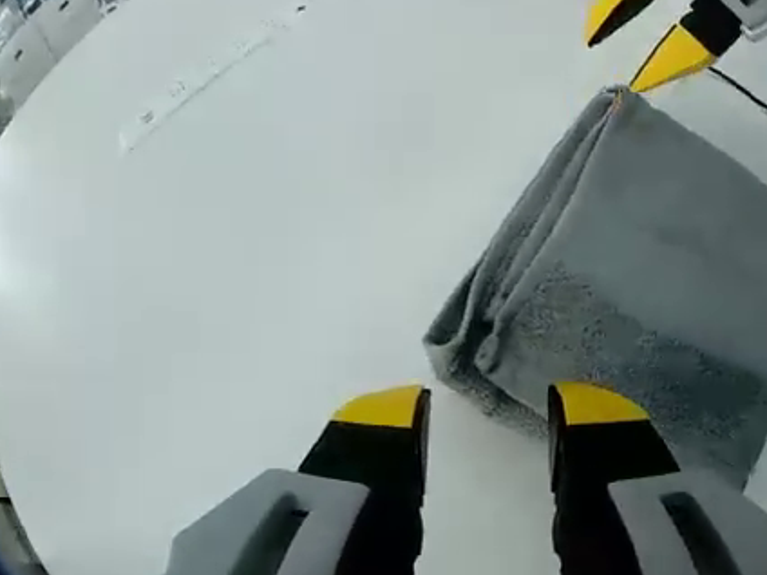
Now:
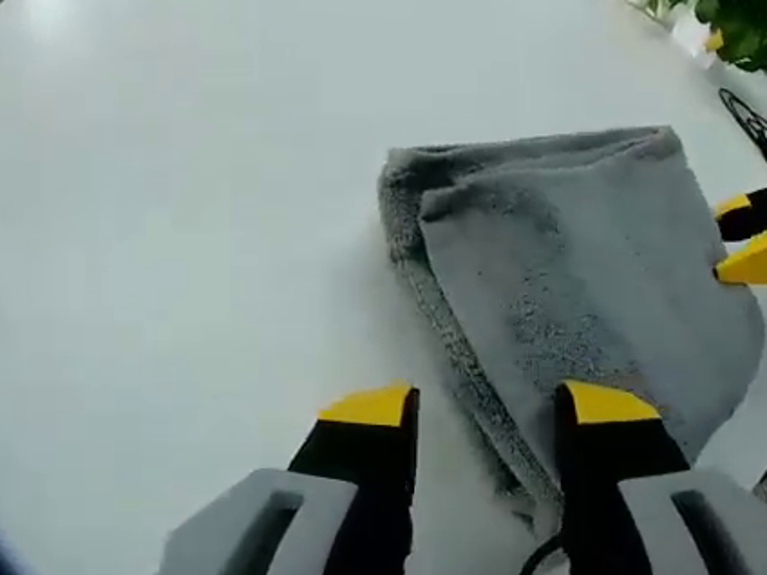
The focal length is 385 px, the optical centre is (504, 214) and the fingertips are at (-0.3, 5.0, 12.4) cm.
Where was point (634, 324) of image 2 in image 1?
[675, 307]
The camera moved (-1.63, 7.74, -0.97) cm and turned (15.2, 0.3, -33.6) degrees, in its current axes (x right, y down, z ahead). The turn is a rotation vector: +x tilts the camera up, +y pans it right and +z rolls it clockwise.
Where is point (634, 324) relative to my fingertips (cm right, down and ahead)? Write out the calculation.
Same point in image 1: (675, 307)
Lens distortion: too large to triangulate
Depth ≈ 14.6 cm
Right of the camera ≈ 5.3 cm
Down from the camera ≈ 4.5 cm
Offset = (right, down, depth) - fingertips = (5.3, 4.5, 14.6) - (-0.3, 5.0, 12.4) = (5.6, -0.5, 2.2) cm
Would the fingertips close on that exact spot? no
